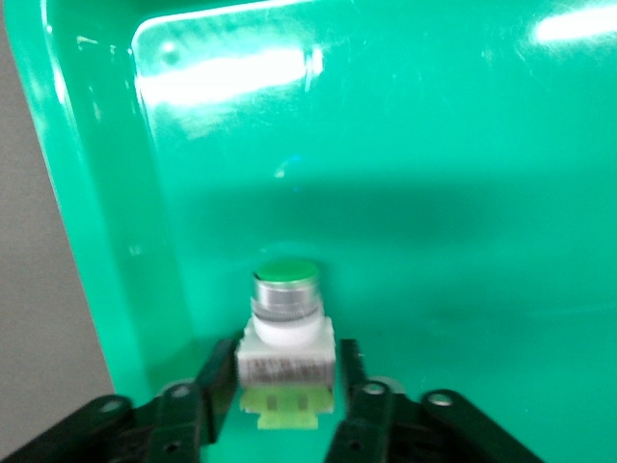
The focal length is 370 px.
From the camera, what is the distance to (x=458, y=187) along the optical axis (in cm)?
15.2

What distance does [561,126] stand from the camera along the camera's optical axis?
0.146 metres

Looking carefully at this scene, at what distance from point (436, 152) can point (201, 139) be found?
0.094 meters

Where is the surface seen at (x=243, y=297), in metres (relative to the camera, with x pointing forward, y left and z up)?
(0.163, 0.030, -0.027)

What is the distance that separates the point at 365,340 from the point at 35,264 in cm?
14.9

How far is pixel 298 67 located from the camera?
141mm

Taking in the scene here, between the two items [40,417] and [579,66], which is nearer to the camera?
[579,66]

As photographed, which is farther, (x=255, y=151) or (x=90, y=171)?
(x=255, y=151)

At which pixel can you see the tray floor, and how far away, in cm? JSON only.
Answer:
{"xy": [433, 145], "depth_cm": 14.8}

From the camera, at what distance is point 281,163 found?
150 millimetres

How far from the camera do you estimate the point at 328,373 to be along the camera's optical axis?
5.54 inches

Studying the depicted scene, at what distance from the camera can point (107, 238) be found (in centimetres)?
13.1

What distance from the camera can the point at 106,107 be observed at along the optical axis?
0.131 metres

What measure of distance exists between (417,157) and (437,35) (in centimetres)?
4.5

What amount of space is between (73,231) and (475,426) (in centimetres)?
13.9

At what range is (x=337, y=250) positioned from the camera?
15.8cm

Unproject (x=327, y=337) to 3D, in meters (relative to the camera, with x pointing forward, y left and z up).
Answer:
(0.148, -0.006, -0.040)
